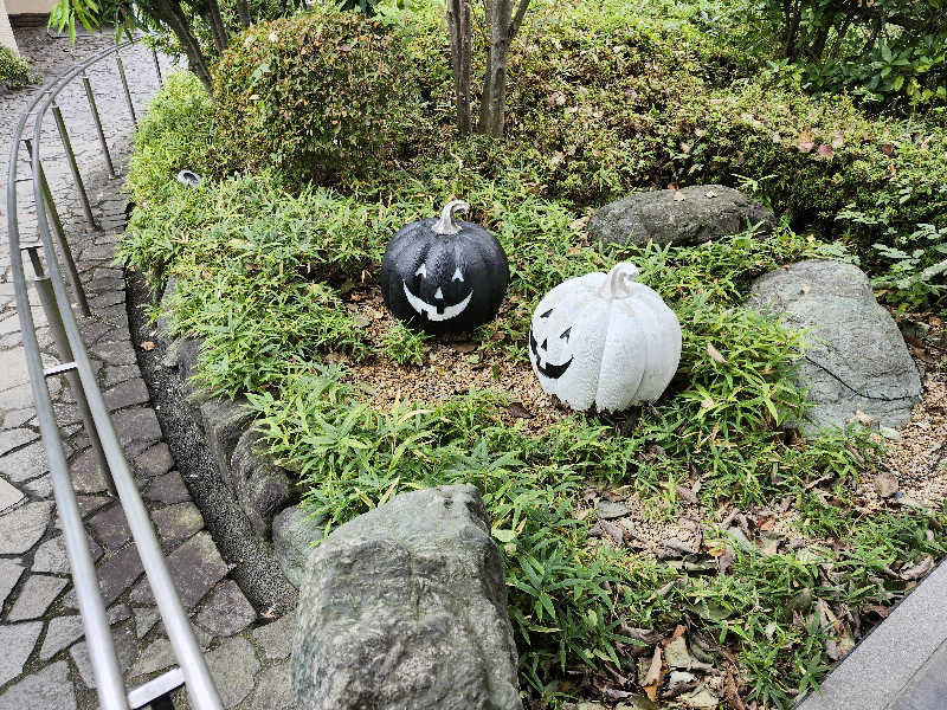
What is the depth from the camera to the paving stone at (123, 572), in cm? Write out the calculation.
Edges: (134, 546), (105, 604)
Real size parallel to the image plane ≈ 29.8 cm
Size in the image = √((134 - 105)² + (604 - 546)²) = 65 px
Focal length ≈ 680 px
Depth = focal length · real size / size in the image = 680 · 29.8 / 65 = 311.8 cm
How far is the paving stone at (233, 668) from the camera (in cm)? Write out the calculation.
Edges: (222, 642), (243, 699)
Real size parallel to the image plane ≈ 24.4 cm
Size in the image = √((243 - 222)² + (699 - 642)²) = 61 px
Depth = focal length · real size / size in the image = 680 · 24.4 / 61 = 272.0 cm
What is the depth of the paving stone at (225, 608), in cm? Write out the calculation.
Edges: (196, 625), (242, 592)
Real size parallel to the image plane ≈ 24.2 cm
Size in the image = √((242 - 196)² + (625 - 592)²) = 57 px
Depth = focal length · real size / size in the image = 680 · 24.2 / 57 = 288.7 cm
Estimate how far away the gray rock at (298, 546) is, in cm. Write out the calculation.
Edges: (297, 505), (297, 588)
Real size parallel to the image plane ≈ 35.1 cm
Size in the image = 588 - 505 = 83 px
Depth = focal length · real size / size in the image = 680 · 35.1 / 83 = 287.6 cm
